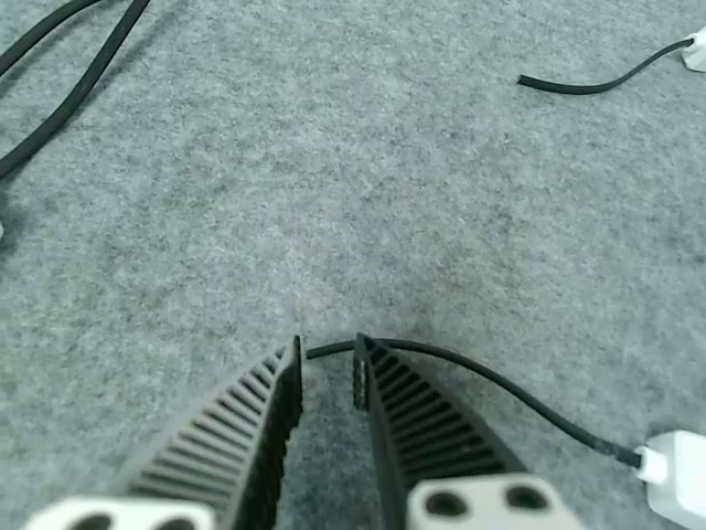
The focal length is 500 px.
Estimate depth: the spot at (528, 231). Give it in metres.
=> 0.212
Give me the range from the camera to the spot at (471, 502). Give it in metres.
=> 0.076
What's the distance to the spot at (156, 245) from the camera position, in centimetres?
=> 17.7
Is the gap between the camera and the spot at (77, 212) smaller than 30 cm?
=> yes
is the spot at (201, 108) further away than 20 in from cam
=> no
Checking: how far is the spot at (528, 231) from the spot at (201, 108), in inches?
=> 5.7
